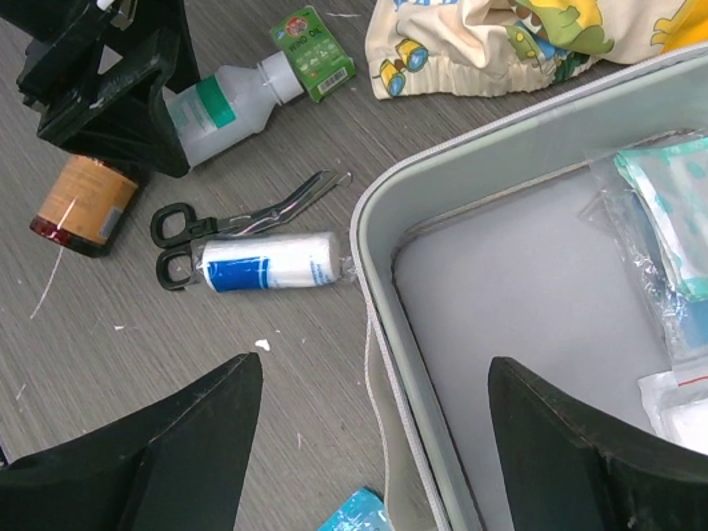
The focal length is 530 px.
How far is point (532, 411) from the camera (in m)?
0.109
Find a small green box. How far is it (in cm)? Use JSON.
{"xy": [322, 64], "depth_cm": 34.7}
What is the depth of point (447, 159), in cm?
25.2
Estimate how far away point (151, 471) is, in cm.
8.1
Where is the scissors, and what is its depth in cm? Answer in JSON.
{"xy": [176, 246], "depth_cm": 36.0}
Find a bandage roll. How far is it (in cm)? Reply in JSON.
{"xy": [286, 259], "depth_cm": 31.4}
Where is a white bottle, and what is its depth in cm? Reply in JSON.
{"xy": [230, 106], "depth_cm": 33.6}
